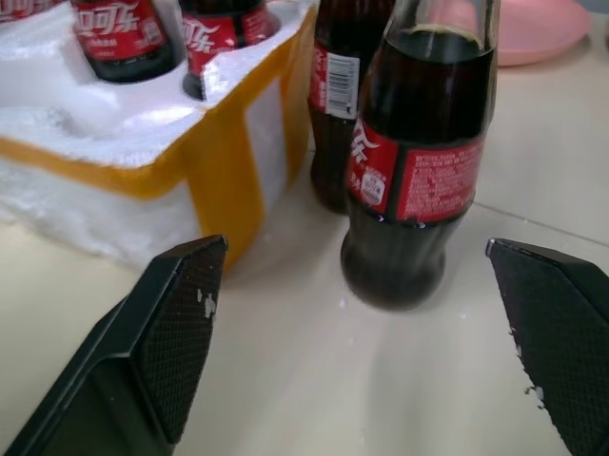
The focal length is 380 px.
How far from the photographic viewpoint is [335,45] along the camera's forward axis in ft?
0.586

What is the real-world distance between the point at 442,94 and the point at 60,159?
0.148 metres

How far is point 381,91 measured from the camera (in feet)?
0.442

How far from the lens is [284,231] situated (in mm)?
254

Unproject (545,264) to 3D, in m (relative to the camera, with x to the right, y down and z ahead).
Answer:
(0.050, 0.008, 0.076)

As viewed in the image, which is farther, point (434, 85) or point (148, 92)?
point (148, 92)

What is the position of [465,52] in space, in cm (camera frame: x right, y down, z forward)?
(5.4, -5.7, 12.2)

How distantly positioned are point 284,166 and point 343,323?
0.352 ft

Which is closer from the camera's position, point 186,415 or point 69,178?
point 186,415

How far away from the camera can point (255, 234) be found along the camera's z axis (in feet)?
0.786

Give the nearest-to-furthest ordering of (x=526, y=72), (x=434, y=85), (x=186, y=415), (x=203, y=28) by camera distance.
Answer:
1. (x=186, y=415)
2. (x=434, y=85)
3. (x=203, y=28)
4. (x=526, y=72)

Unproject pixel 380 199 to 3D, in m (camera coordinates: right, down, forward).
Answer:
(0.033, -0.011, 0.157)

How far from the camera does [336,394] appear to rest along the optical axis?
0.185 metres

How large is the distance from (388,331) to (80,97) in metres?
0.239

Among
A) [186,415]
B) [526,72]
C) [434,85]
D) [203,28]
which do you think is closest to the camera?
[186,415]

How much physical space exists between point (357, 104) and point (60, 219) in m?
0.171

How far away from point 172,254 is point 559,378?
81 mm

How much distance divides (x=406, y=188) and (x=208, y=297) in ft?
0.308

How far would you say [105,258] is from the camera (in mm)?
241

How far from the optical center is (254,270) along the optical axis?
23.6 centimetres

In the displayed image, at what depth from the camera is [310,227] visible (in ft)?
0.837

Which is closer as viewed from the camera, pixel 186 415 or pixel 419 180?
pixel 186 415

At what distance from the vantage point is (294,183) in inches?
11.01
